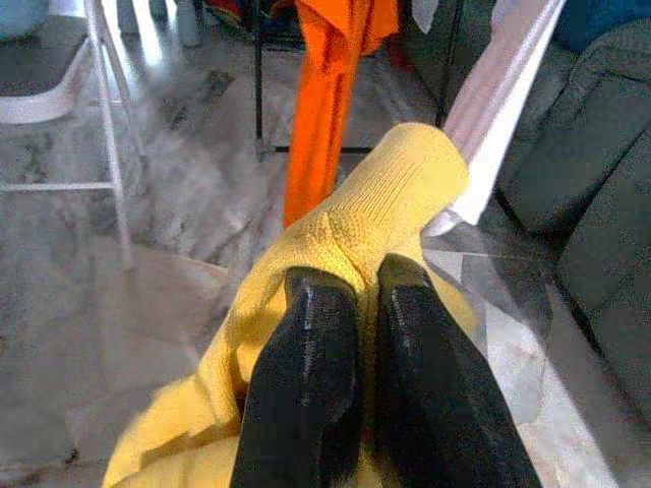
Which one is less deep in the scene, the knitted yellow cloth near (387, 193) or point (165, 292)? the knitted yellow cloth near (387, 193)
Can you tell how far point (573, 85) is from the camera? 87.8 centimeters
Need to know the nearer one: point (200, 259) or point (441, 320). point (441, 320)
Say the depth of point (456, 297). 11.5 centimeters
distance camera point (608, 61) 81.6 centimeters
